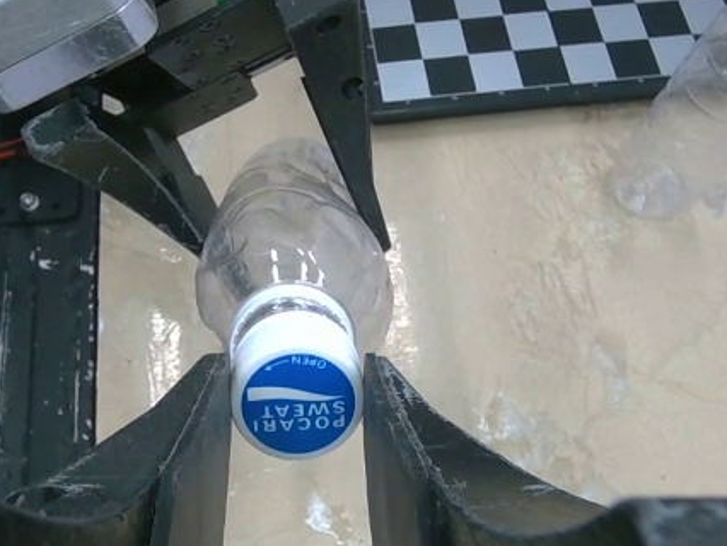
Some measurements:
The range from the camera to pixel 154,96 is 9.1 inches.
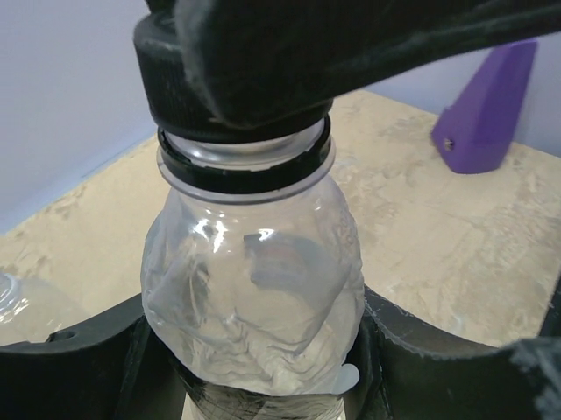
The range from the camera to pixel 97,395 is 2.4 inches.
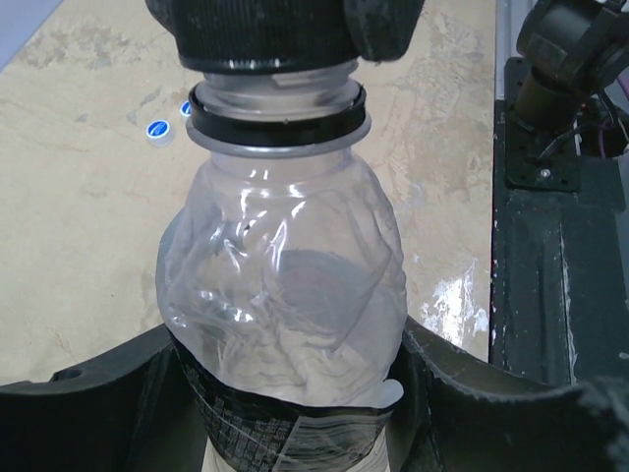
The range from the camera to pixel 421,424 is 3.0 inches.
